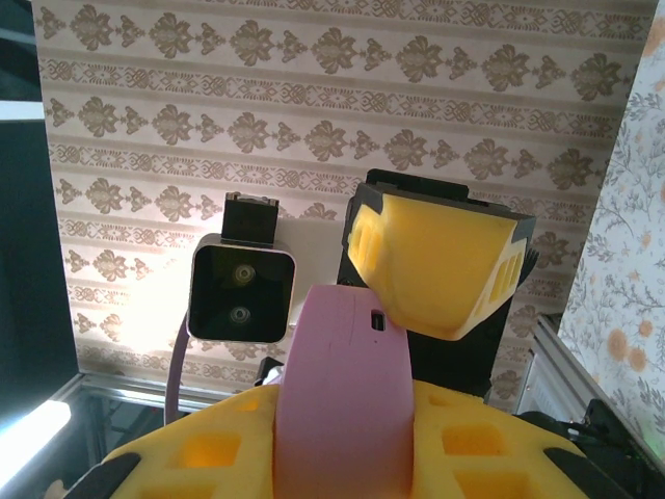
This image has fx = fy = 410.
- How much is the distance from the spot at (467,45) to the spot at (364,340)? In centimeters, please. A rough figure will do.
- About 67 centimeters
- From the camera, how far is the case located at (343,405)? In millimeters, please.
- About 73 millimeters
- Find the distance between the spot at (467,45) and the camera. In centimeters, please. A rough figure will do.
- About 63 centimeters
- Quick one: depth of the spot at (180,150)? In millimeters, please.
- About 721 millimeters
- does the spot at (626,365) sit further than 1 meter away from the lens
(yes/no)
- No
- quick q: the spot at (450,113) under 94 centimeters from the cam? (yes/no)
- Yes
